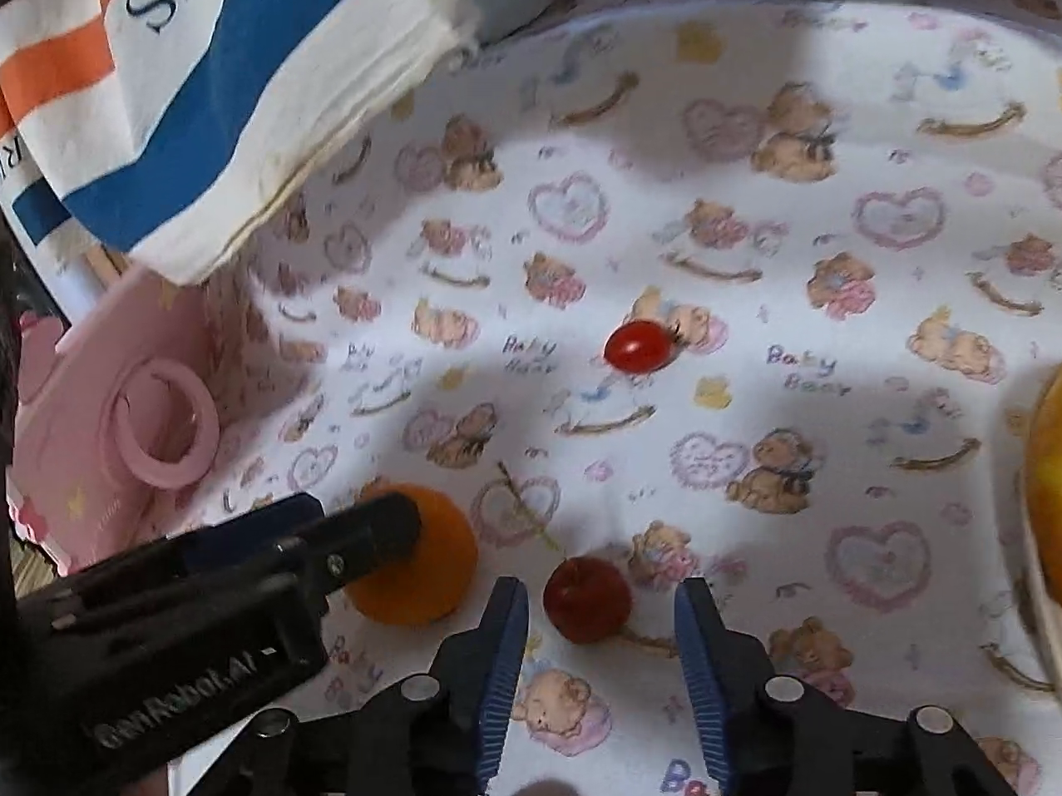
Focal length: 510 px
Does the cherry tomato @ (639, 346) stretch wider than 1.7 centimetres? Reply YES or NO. YES.
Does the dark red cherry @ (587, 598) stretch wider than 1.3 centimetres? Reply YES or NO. YES.
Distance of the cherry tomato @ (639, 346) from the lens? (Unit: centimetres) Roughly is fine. 21
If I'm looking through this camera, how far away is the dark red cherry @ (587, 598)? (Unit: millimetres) 141
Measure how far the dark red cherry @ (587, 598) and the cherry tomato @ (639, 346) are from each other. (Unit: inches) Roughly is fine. 4
